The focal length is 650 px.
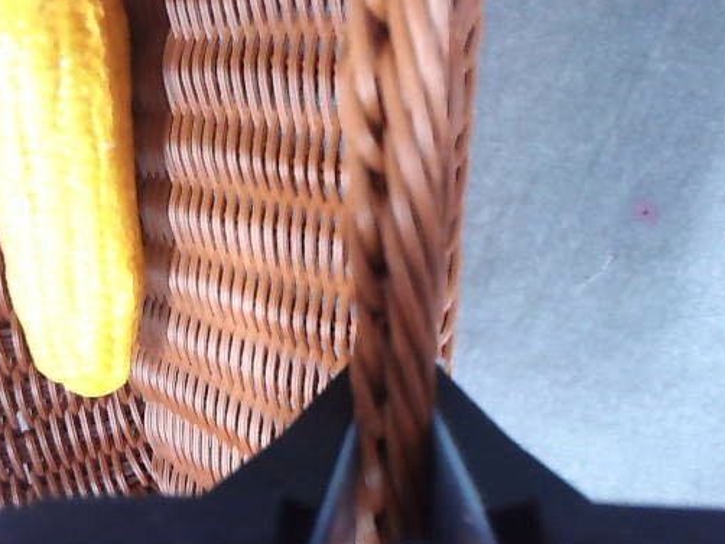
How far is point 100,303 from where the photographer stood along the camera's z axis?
22.1cm

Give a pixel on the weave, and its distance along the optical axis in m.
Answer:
[392,411], 0.105 m

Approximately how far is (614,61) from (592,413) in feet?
0.540

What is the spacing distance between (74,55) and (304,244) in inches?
3.57

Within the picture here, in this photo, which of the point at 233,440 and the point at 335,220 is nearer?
the point at 335,220

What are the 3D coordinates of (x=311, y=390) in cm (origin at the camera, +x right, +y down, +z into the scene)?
(-1.5, 3.4, 19.2)

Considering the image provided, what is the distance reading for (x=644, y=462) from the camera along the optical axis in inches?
12.11

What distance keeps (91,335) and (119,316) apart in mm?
11

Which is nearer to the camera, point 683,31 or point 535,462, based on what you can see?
point 535,462

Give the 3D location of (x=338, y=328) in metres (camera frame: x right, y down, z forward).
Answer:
(-0.007, 0.016, 0.182)

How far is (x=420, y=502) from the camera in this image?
0.100 m

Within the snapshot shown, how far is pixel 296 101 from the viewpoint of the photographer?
0.179m

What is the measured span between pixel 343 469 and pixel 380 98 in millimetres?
53

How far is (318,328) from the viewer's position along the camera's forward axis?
0.188 metres

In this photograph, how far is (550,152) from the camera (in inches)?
11.63

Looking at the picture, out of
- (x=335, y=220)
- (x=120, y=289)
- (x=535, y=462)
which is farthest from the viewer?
(x=120, y=289)

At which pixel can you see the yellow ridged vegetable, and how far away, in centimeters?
(54,163), 20.6 centimeters

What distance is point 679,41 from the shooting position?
0.276 m

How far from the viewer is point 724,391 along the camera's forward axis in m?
0.293
